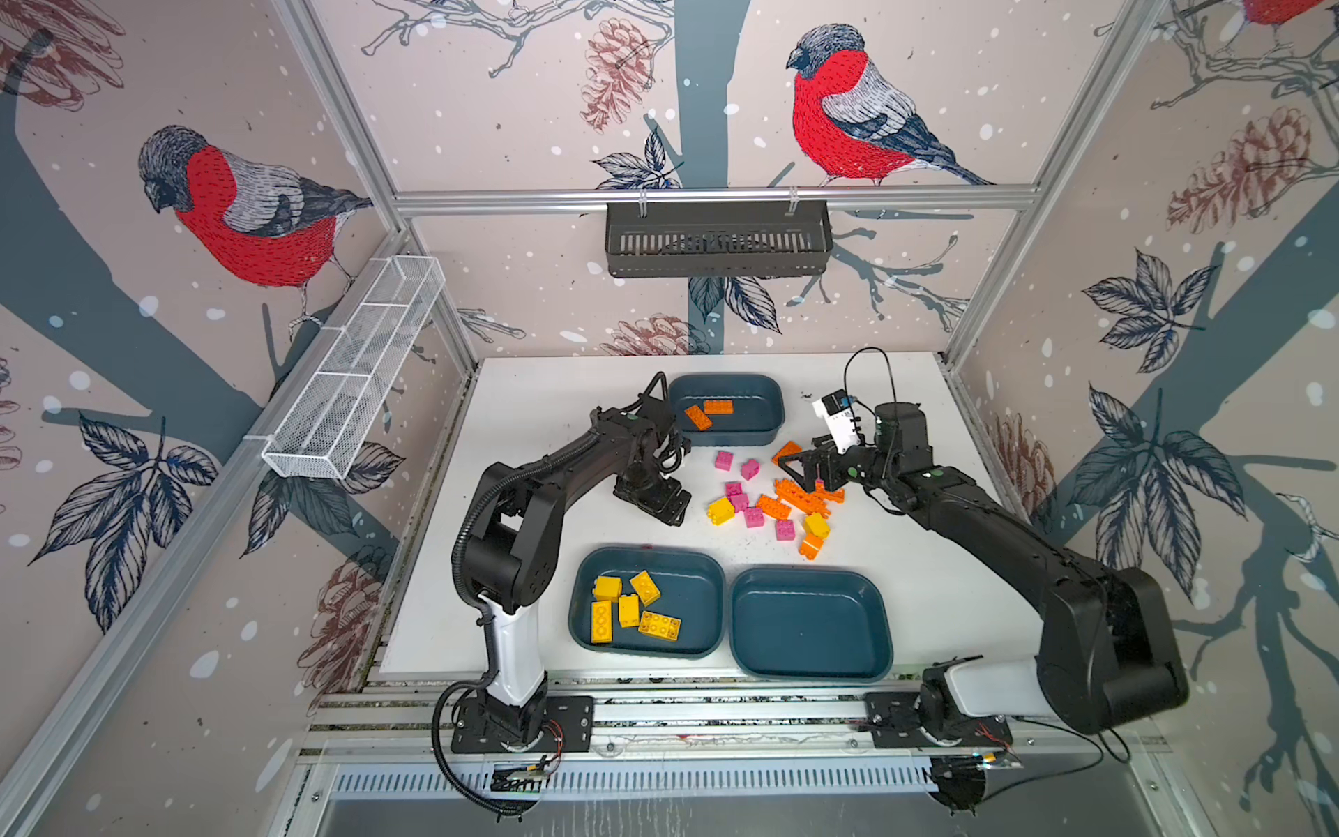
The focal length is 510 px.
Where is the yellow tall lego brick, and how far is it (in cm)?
(629, 605), 83.9 cm
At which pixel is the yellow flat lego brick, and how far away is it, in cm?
(642, 584), 87.4 cm
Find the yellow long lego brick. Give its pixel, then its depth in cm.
(601, 612), 84.9 cm
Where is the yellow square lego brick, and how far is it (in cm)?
(722, 512), 95.8 cm
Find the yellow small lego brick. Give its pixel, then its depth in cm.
(817, 525), 94.2 cm
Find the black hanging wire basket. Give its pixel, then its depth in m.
(720, 240), 1.090 m
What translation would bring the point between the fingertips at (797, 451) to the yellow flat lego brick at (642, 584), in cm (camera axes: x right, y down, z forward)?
-26.6, 22.9, 0.5
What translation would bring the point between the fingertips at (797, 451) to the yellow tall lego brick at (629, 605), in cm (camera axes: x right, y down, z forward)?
-28.5, 25.1, -3.0
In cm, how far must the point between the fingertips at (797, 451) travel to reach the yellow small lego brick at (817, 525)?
17.0
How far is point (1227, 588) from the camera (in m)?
0.620
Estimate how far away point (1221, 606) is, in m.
0.632
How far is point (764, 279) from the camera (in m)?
1.148
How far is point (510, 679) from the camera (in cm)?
60.4
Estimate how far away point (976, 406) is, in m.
1.201
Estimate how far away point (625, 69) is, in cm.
83.3
